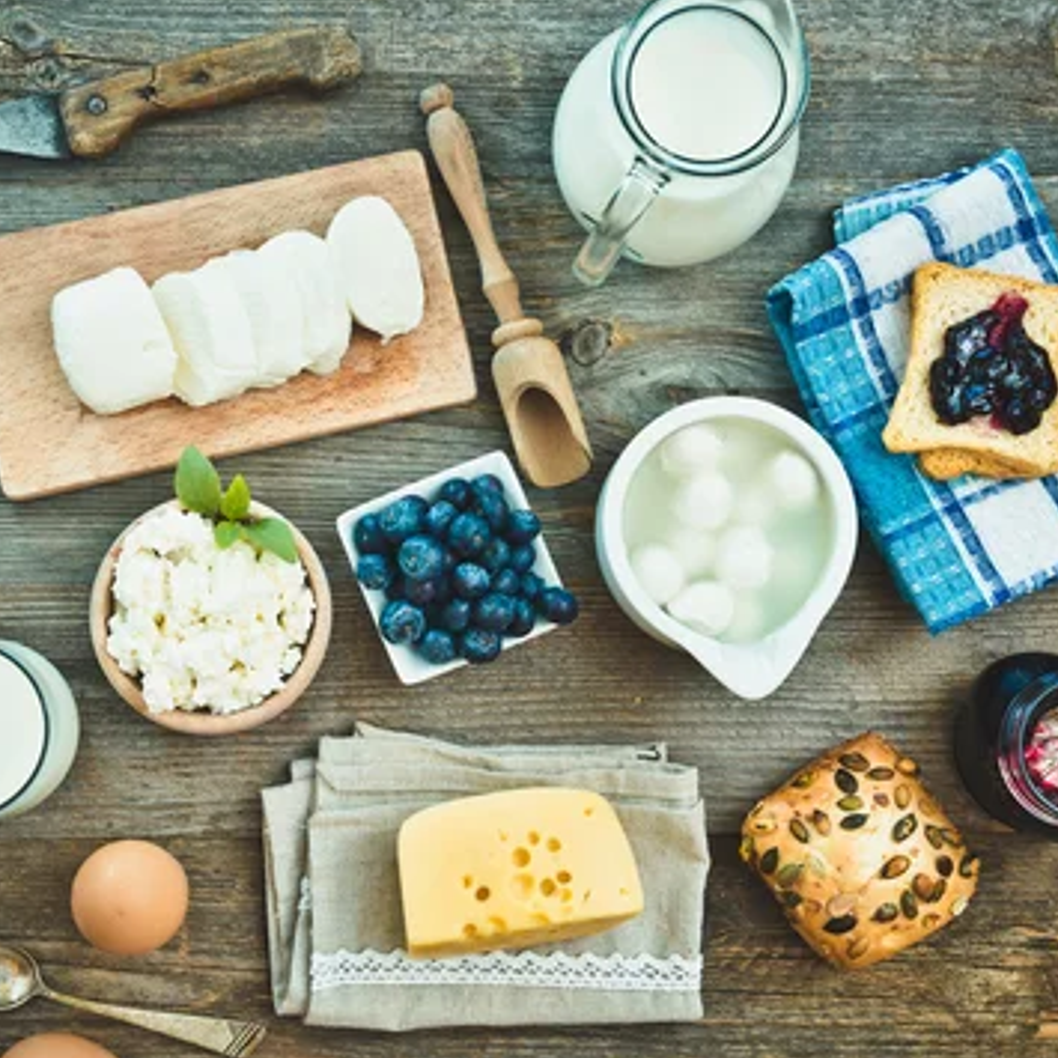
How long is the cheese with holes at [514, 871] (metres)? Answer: 0.081 m
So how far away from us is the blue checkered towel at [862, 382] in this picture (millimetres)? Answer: 676 mm
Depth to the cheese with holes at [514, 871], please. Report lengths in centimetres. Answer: 63.2 cm
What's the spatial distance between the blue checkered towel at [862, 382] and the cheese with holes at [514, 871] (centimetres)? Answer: 22.1 cm
